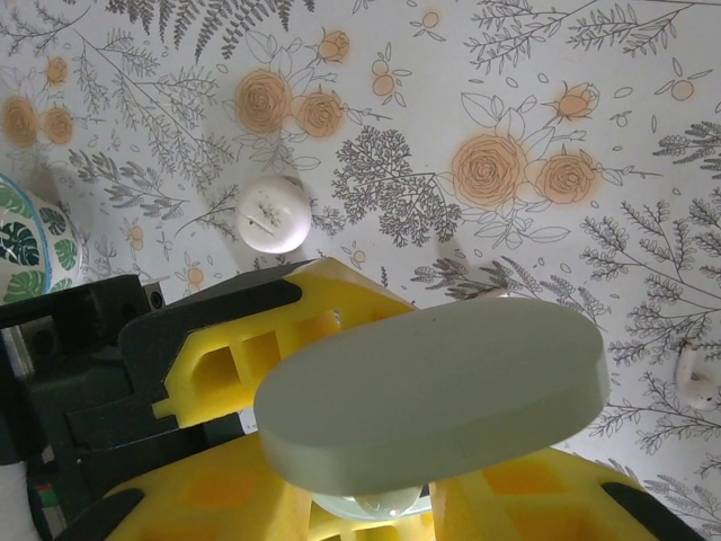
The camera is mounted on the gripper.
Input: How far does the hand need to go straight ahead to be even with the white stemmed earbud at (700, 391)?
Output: Approx. 10.5 centimeters
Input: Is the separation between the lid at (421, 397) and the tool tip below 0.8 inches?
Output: No
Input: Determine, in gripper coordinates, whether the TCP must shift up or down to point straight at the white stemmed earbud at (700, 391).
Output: Down
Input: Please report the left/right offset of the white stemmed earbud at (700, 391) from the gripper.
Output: Right 17.3 centimeters
